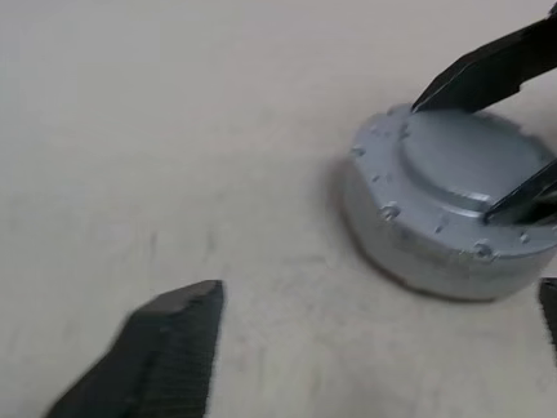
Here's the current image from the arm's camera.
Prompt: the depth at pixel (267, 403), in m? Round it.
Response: 0.15 m.

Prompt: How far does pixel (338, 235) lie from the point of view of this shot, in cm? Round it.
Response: 21 cm.

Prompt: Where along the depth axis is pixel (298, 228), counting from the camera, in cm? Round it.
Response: 21 cm.

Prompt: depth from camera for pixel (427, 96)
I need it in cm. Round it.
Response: 21 cm.

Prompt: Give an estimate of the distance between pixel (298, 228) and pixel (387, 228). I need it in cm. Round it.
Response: 4 cm.

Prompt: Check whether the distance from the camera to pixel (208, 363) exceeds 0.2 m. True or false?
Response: False.

